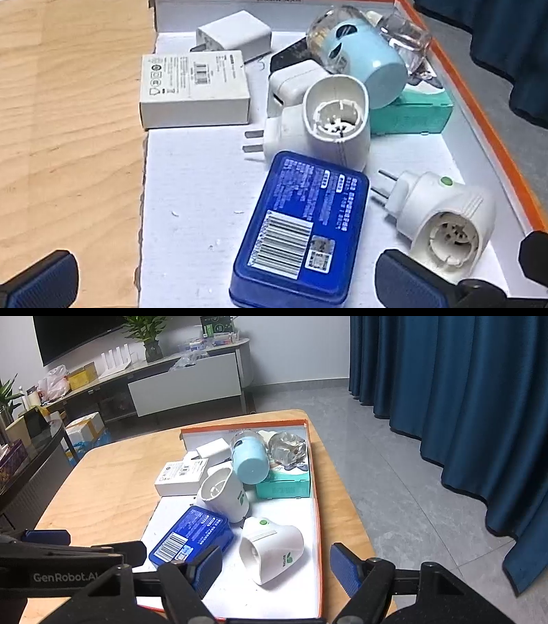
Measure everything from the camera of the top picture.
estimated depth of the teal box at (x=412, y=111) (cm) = 31
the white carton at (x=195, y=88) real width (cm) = 7
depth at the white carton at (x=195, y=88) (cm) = 31
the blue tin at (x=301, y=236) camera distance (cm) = 23
